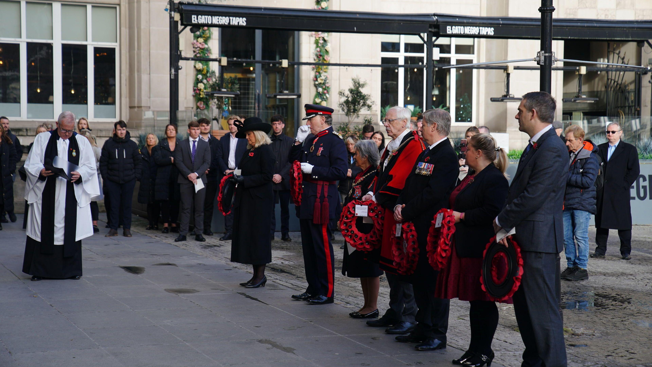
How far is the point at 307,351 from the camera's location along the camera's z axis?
497cm

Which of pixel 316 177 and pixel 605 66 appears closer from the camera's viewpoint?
pixel 316 177

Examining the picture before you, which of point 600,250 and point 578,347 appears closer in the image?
point 578,347

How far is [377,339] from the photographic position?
5410 mm

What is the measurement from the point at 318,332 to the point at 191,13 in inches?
311

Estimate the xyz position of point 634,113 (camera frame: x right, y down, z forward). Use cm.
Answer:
(945, -214, 1983)

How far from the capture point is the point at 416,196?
5.08 meters

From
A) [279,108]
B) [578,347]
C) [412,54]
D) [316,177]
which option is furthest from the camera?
[412,54]

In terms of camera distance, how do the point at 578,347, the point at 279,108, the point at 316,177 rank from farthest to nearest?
the point at 279,108, the point at 316,177, the point at 578,347

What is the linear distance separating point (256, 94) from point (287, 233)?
313 inches

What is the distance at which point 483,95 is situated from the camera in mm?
22281

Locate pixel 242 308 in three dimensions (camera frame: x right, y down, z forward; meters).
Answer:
(-0.82, 1.23, 6.42)

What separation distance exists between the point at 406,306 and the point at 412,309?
61 mm

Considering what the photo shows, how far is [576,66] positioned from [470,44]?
142 inches

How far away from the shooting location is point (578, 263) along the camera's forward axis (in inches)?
327

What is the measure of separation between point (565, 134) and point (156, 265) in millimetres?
5795

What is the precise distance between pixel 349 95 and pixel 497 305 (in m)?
13.1

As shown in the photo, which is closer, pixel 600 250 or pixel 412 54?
pixel 600 250

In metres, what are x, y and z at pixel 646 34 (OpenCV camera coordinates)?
(6.80, -3.16, 13.76)

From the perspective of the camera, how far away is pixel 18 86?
18.7 m

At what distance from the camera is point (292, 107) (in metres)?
18.2

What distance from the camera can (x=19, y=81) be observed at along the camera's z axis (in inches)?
734

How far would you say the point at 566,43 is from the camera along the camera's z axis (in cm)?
2498
